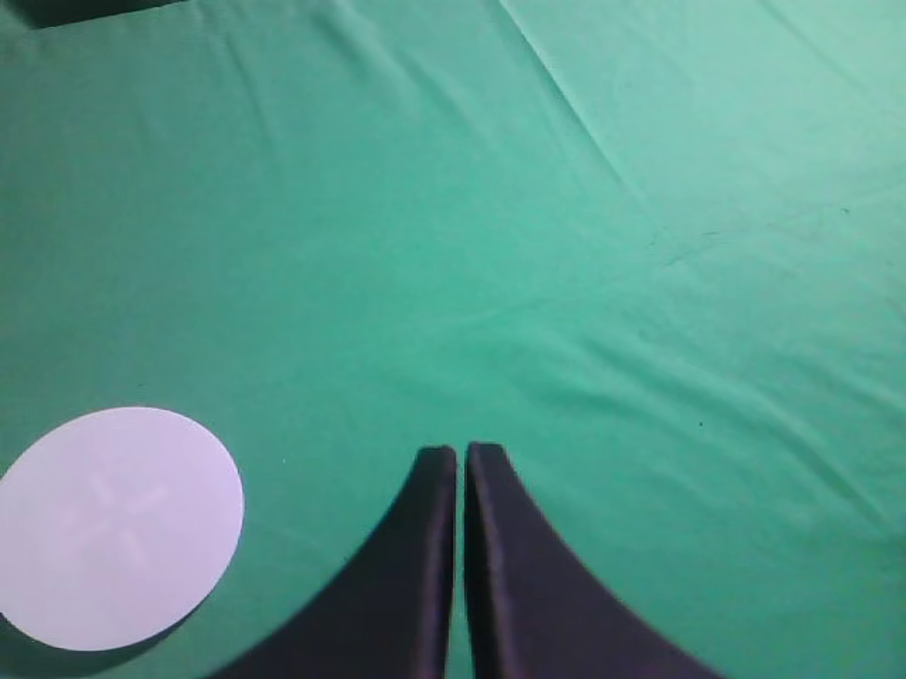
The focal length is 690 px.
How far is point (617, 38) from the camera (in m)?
0.58
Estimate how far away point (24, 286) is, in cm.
42.6
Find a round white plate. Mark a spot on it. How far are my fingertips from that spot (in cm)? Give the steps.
Where the fingertips would meet: at (465, 499), depth ~ 12.0 cm
Round white plate: at (115, 528), depth ~ 34.5 cm
Ahead = object depth - fingertip depth = 34.5 - 12.0 = 22.5 cm
Right of the fingertips ~ -16.8 cm
Down from the fingertips ~ 7.3 cm
Straight-line distance = sqrt(ahead**2 + right**2 + down**2) = sqrt(22.5**2 + (-16.8)**2 + 7.3**2) = 29.0 cm
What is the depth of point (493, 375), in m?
0.41
